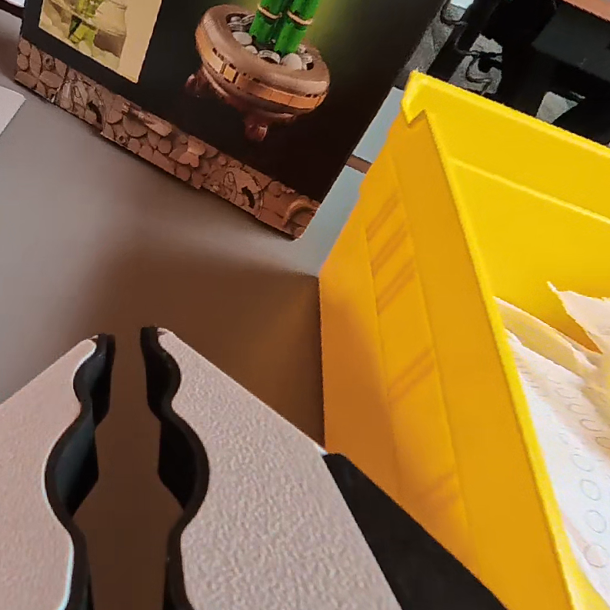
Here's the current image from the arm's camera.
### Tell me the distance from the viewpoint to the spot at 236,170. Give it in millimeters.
Approximately 348 mm.

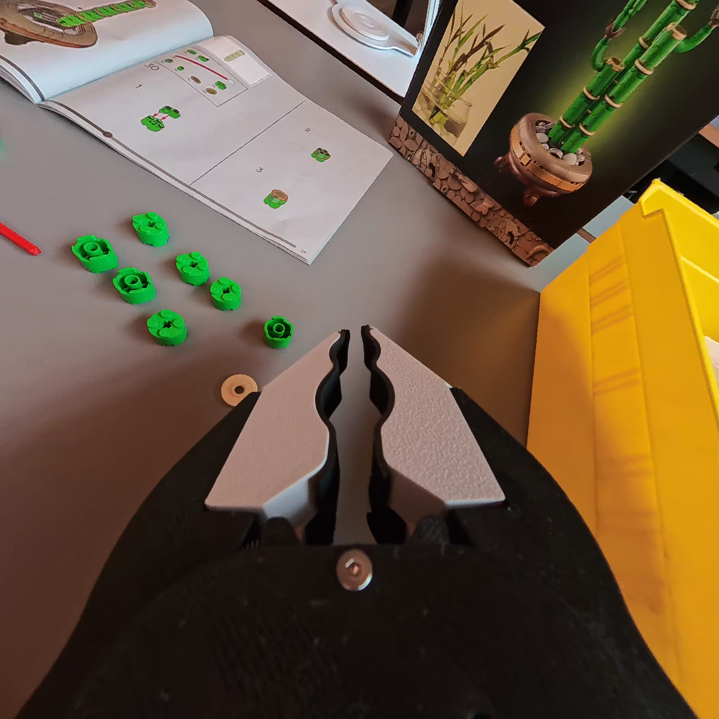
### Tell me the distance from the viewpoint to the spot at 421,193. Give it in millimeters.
Approximately 285 mm.

